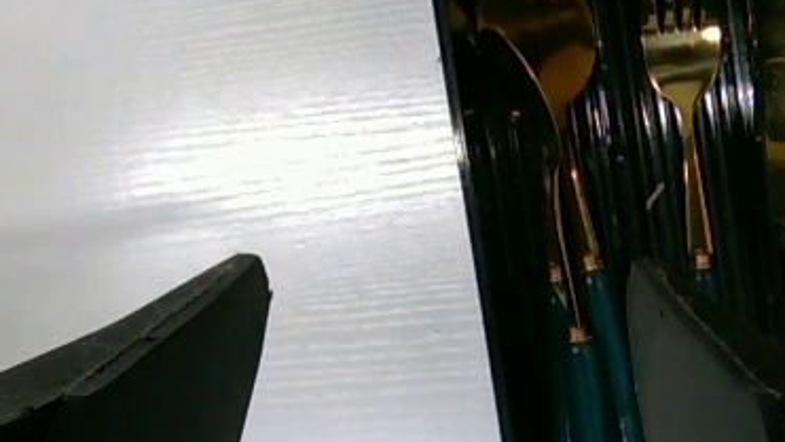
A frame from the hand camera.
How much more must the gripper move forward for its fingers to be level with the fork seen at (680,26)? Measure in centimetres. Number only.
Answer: 12.5
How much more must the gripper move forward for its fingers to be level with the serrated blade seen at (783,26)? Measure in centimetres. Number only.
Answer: 12.0
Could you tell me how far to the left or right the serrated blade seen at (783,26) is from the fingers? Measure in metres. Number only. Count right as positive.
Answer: +0.101
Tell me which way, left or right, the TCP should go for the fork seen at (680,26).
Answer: right
